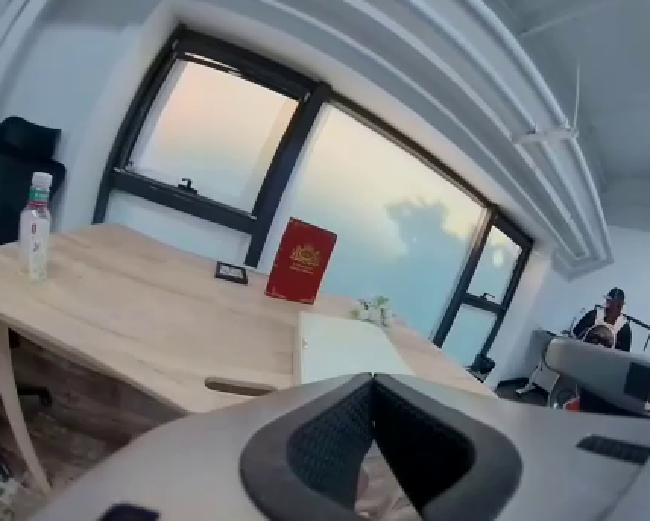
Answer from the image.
the spot at pixel (535, 313) depth (m) = 1.81
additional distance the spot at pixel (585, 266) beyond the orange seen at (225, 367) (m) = No orange in view
measured depth of the spot at pixel (384, 255) (m) = 1.57
the spot at pixel (415, 151) or the folder seen at (345, 350) nearer camera = folder seen at (345, 350)
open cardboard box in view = No
